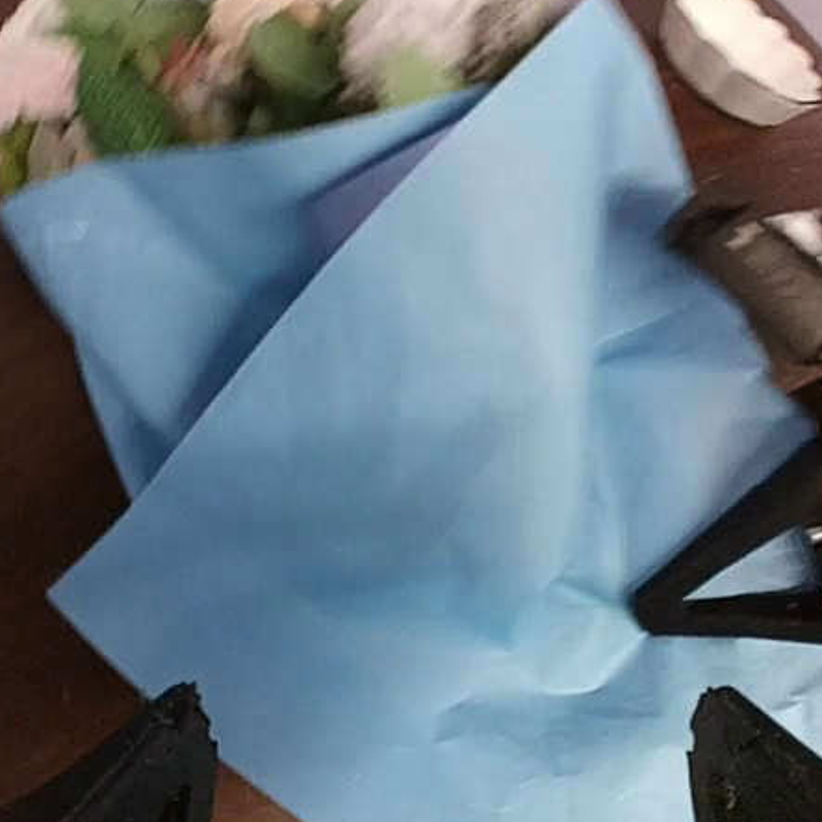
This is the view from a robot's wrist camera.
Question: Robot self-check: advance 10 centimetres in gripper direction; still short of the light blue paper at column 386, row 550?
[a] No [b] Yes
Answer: [a] No

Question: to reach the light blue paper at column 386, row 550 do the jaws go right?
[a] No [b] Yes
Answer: [a] No

